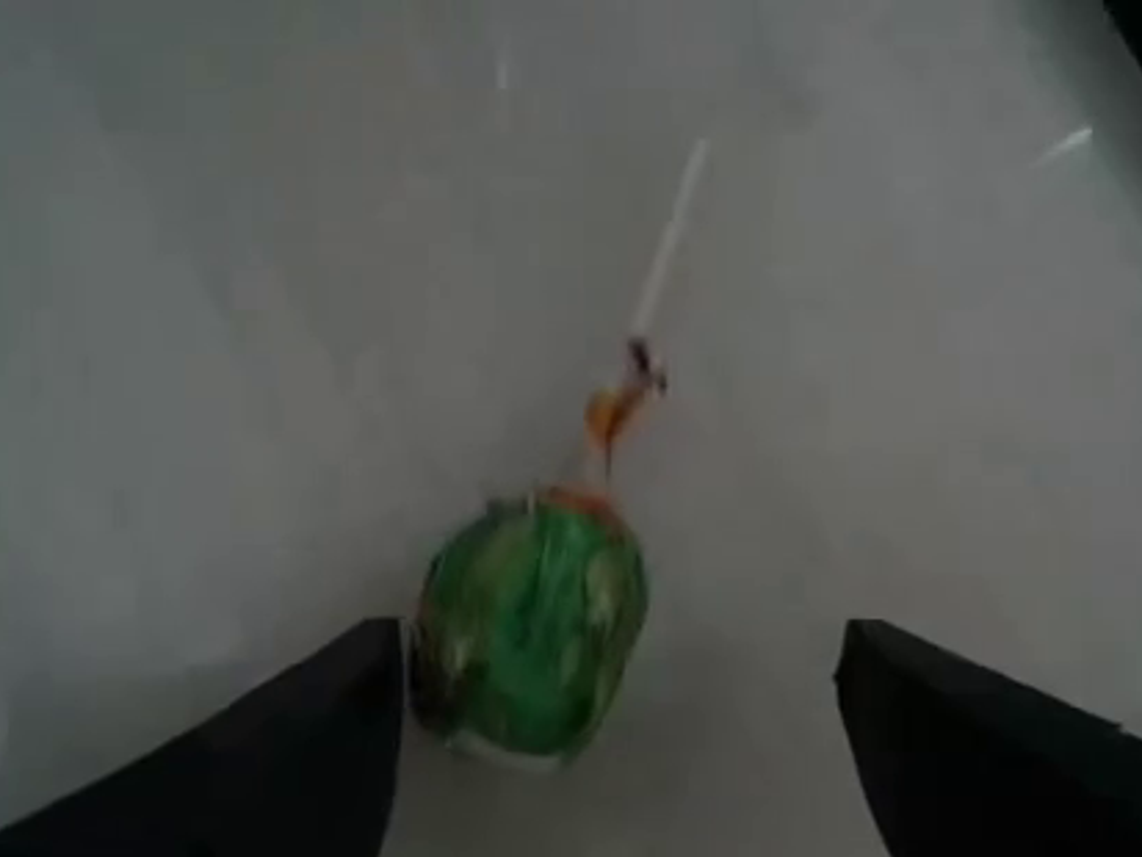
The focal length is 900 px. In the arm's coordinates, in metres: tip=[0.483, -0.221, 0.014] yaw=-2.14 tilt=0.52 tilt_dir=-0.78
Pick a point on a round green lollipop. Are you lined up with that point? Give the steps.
Round green lollipop: at (526, 623)
Where the gripper would land: (632, 657)
Error right in the image ≈ -0.014 m
Error up in the image ≈ 0.004 m
Image right, in the arm's axes = (cos(yaw), sin(yaw)) = (cos(-2.14), sin(-2.14)) = (-0.539, -0.842)
Image up, in the arm's axes = (-sin(yaw), cos(yaw)) = (0.842, -0.539)
Move = error right * image right + error up * image up = -0.014 * (-0.539, -0.842) + 0.004 * (0.842, -0.539) = (0.011, 0.010) m
Target = tip + move = (0.483, -0.221) + (0.011, 0.010) = (0.494, -0.211) m
Distance to move = sqrt(0.011^2 + 0.010^2) = 0.015 m
Lined up (within 0.02 m)? 0.015 < 0.02, so yes
